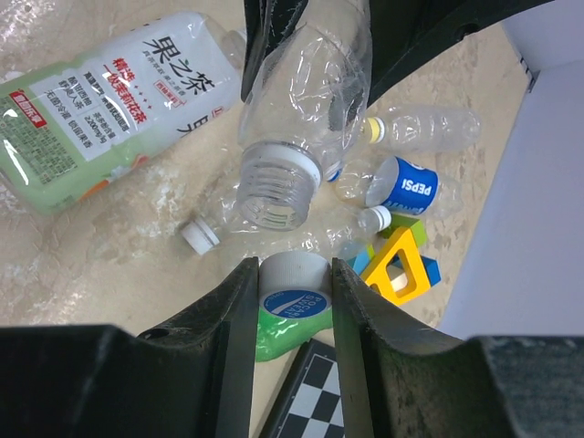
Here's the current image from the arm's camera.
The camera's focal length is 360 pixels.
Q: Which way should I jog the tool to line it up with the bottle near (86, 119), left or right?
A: left
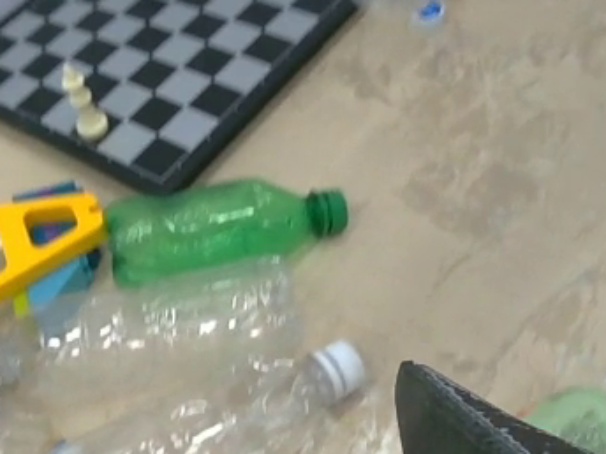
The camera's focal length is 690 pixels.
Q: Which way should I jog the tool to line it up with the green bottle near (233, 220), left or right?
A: right
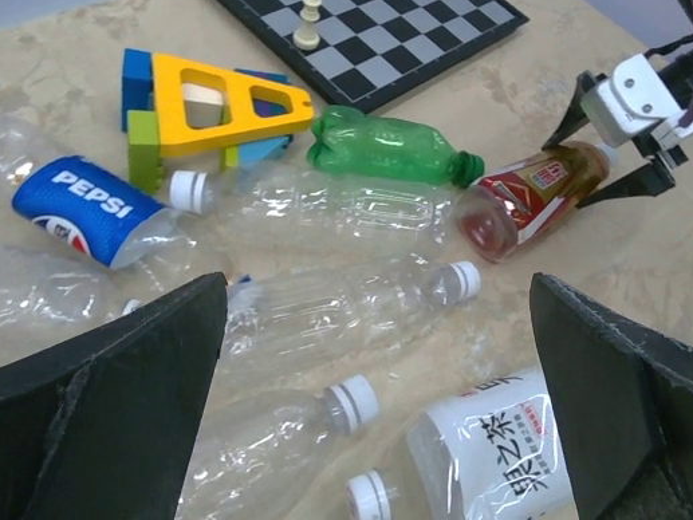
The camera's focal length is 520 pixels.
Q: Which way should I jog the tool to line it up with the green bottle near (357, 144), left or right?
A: left
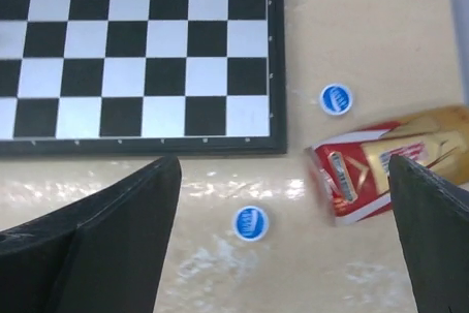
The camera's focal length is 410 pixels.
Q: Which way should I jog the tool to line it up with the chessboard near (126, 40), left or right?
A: left
